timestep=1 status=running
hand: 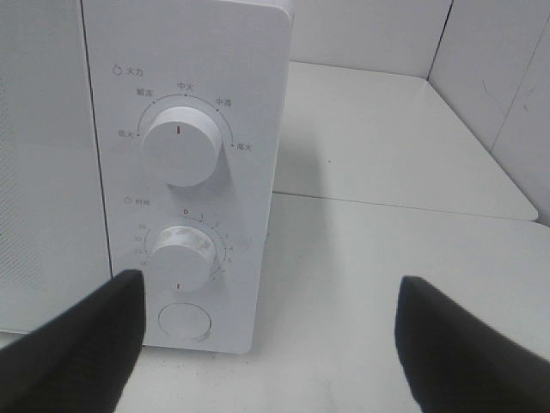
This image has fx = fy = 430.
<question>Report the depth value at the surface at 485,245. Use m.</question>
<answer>The camera depth at the surface at 485,245 is 0.491 metres.</answer>
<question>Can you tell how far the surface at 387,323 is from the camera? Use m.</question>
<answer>The surface at 387,323 is at a depth of 0.375 metres.</answer>
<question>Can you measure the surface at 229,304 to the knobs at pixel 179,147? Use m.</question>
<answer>The real-world distance between the surface at 229,304 and the knobs at pixel 179,147 is approximately 0.123 metres.</answer>
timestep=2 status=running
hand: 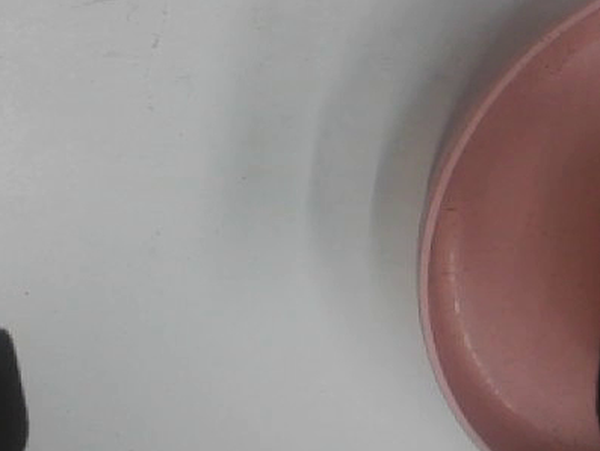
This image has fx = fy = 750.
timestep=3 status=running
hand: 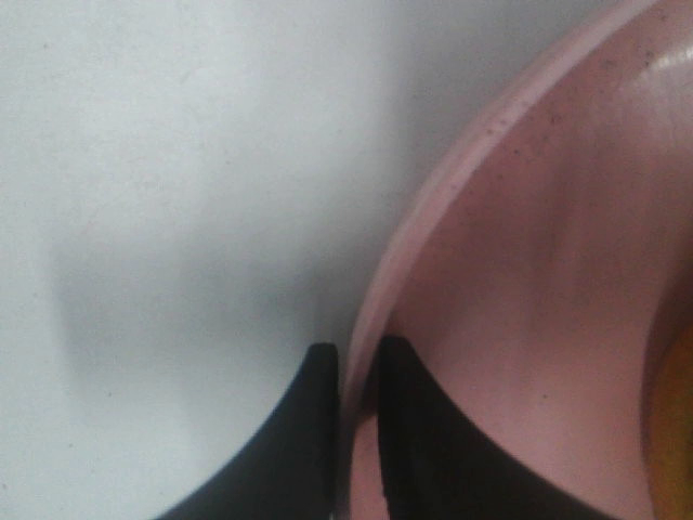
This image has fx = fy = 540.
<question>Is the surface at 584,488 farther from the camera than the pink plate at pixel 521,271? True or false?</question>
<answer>true</answer>
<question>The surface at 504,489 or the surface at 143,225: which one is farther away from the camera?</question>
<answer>From the camera's viewpoint, the farther of the surface at 504,489 and the surface at 143,225 is the surface at 143,225.</answer>
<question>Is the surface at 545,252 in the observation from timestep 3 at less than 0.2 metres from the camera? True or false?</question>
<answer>true</answer>
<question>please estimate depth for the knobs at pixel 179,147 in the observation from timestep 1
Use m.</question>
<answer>Looking through the camera, the knobs at pixel 179,147 in the observation from timestep 1 is about 0.205 metres away.</answer>
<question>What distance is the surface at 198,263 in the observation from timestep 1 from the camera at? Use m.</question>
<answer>The distance from the camera to the surface at 198,263 in the observation from timestep 1 is 0.245 metres.</answer>
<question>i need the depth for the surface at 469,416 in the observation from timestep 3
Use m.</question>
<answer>The camera sees the surface at 469,416 in the observation from timestep 3 at a depth of 0.128 metres.</answer>
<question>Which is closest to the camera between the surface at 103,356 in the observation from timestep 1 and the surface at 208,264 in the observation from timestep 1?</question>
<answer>Weighing the surface at 103,356 in the observation from timestep 1 against the surface at 208,264 in the observation from timestep 1 for camera distance, the nearer is the surface at 103,356 in the observation from timestep 1.</answer>
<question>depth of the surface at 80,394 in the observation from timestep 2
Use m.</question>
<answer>The surface at 80,394 in the observation from timestep 2 is at a depth of 0.285 metres.</answer>
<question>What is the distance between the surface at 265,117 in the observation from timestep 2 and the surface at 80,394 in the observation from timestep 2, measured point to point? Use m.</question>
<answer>The surface at 80,394 in the observation from timestep 2 lies at a distance from the surface at 265,117 in the observation from timestep 2 of about 0.123 metres.</answer>
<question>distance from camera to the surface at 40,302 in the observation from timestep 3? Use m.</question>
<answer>Along the camera's viewing axis, the surface at 40,302 in the observation from timestep 3 is 0.114 metres out.</answer>
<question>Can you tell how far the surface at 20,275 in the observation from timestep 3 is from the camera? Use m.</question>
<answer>The surface at 20,275 in the observation from timestep 3 has a depth from the camera of 0.111 metres.</answer>
